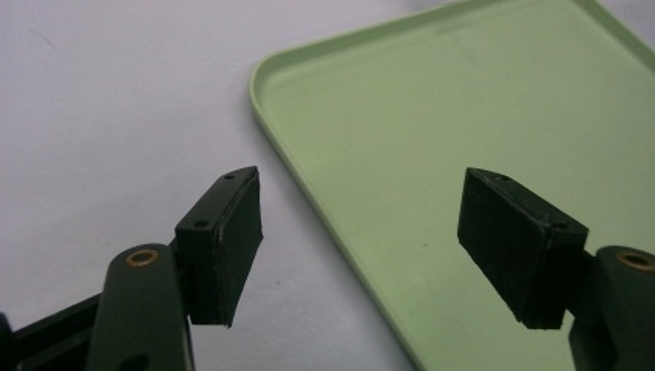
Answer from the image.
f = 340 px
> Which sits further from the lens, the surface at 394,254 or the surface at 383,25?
surface at 383,25
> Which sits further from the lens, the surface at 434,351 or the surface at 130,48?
surface at 130,48
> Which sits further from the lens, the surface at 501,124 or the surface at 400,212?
surface at 501,124
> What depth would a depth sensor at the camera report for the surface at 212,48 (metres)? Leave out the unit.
0.211
